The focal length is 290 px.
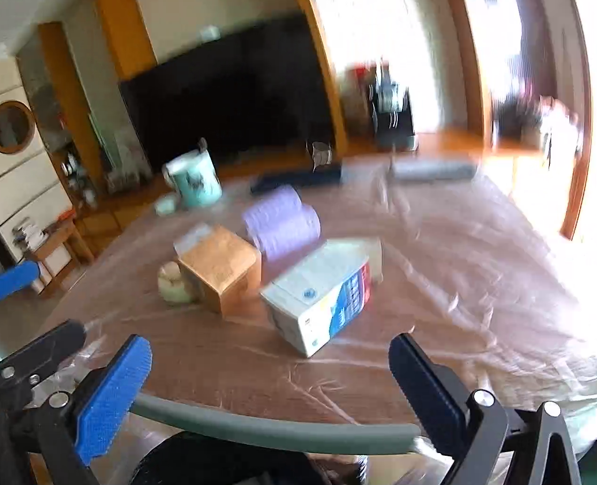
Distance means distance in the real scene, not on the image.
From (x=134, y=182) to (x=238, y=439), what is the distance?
2.19 meters

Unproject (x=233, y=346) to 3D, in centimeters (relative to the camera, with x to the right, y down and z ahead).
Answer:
(-5.3, 8.5, 22.2)

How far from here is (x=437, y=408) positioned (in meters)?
0.07

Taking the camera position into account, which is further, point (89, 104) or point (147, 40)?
point (89, 104)

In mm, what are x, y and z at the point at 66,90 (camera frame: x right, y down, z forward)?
(-1888, -1331, 1585)

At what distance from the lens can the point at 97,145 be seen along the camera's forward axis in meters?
1.99

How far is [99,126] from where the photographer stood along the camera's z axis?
1.92 meters

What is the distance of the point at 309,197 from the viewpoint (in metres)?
0.42

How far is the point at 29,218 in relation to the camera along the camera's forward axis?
1.61 metres

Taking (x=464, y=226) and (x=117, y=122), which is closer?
(x=464, y=226)

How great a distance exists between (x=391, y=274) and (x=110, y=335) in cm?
29.6

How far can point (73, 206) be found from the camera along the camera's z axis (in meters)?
2.17

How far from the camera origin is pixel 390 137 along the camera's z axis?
1.32 meters

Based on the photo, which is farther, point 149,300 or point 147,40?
point 147,40

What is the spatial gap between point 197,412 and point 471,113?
6.109ft

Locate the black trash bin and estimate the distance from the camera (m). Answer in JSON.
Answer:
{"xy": [155, 469], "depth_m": 0.219}

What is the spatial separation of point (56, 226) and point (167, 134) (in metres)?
1.45

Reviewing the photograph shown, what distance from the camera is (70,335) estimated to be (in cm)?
10.0
